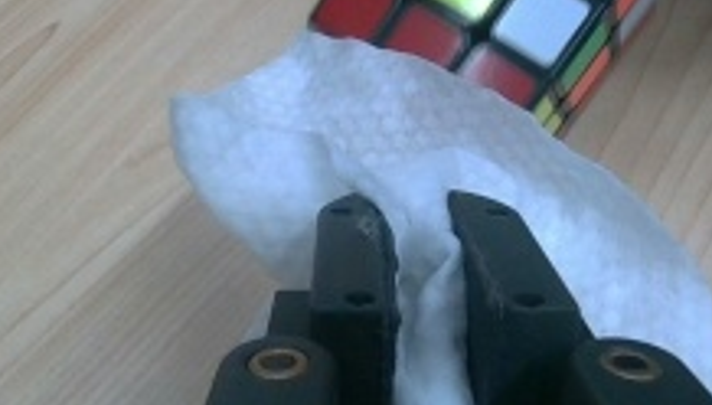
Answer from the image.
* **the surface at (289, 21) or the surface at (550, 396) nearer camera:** The surface at (550, 396)
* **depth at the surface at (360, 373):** 3.0 in
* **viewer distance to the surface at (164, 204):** 7.7 in
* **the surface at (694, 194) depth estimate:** 7.7 in
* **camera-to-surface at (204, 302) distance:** 7.2 in
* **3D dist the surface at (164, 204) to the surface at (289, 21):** 2.9 in
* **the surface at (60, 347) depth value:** 7.0 in
